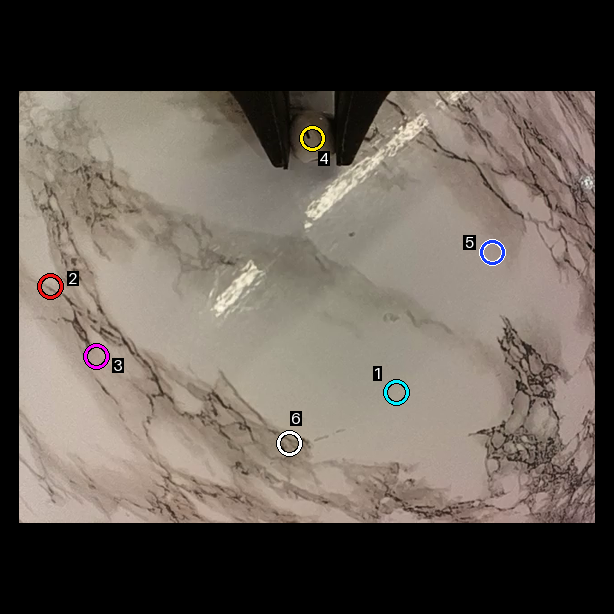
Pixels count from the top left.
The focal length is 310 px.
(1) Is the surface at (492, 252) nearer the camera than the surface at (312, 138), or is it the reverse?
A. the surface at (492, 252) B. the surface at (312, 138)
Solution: B
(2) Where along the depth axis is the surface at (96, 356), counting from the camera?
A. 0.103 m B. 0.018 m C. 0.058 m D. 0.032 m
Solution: A
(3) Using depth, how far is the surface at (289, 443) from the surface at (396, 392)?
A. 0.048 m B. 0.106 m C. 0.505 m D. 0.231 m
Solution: A
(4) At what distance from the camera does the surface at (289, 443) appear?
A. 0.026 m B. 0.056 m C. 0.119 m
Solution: C
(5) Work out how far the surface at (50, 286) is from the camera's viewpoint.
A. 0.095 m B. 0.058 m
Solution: A
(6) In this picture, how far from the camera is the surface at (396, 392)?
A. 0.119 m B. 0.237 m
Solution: A
